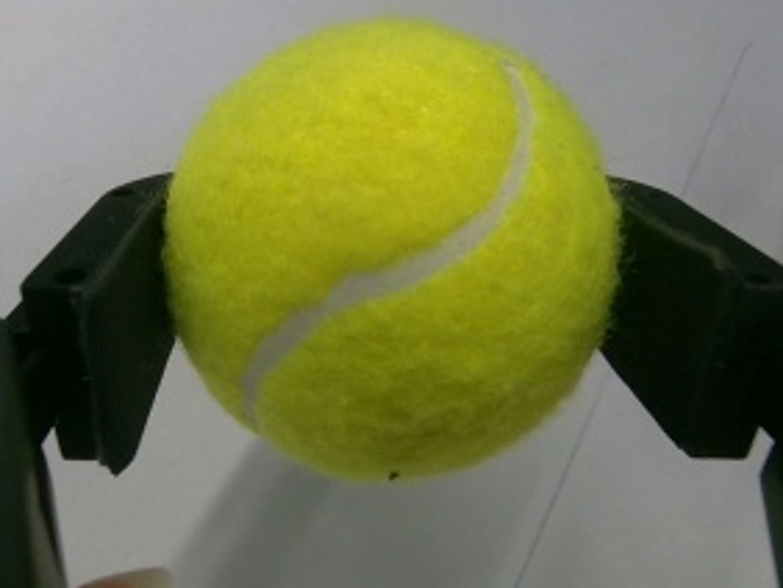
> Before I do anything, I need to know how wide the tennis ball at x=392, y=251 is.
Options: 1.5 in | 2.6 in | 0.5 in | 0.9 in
2.6 in
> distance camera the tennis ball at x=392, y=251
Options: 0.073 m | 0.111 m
0.073 m
